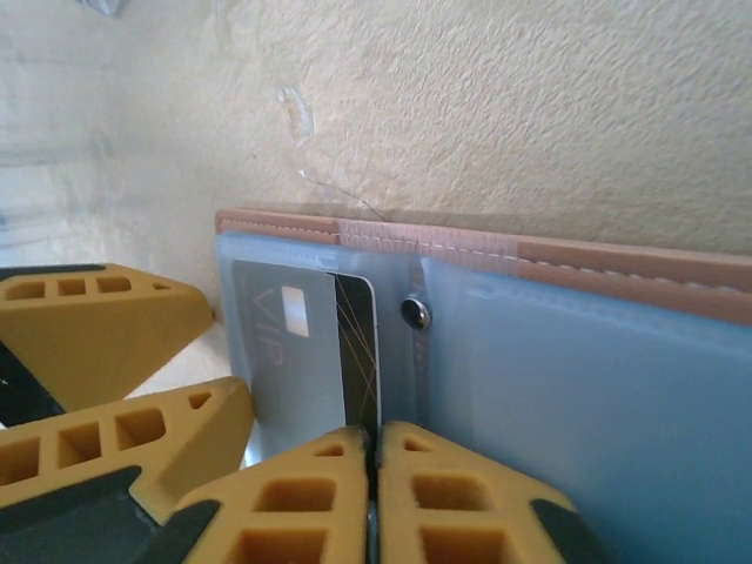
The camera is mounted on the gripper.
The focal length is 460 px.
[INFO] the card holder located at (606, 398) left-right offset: right: 3.3 centimetres
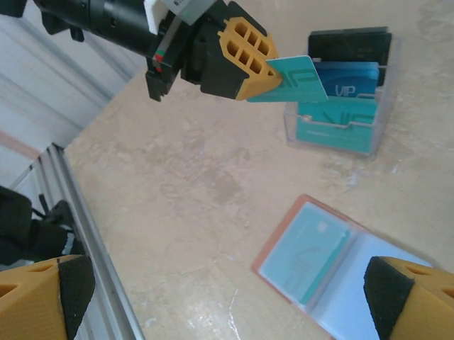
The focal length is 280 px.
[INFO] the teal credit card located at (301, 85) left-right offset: right: 6.1 centimetres
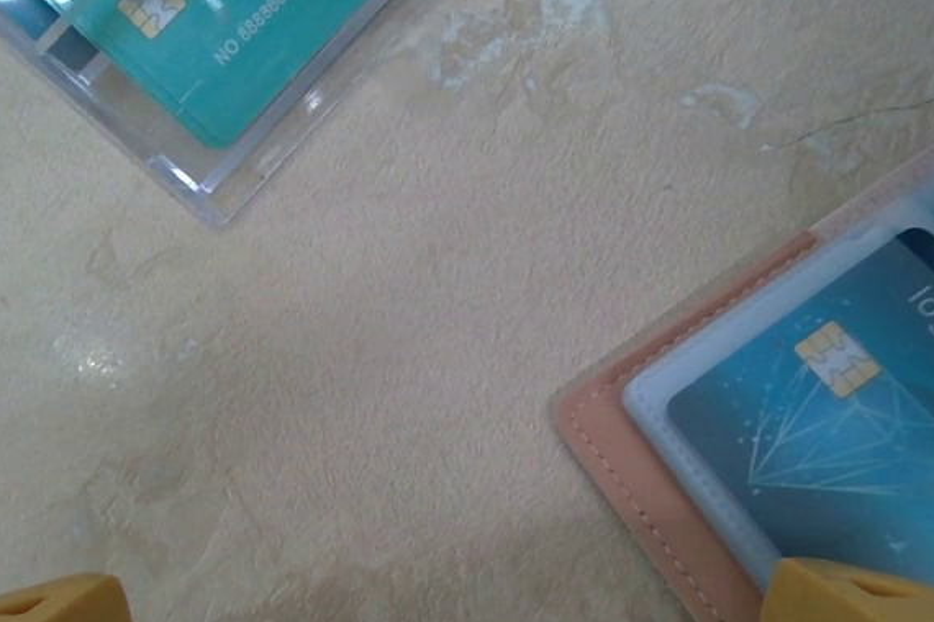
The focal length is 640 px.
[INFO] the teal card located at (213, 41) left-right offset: left: 4.8 centimetres
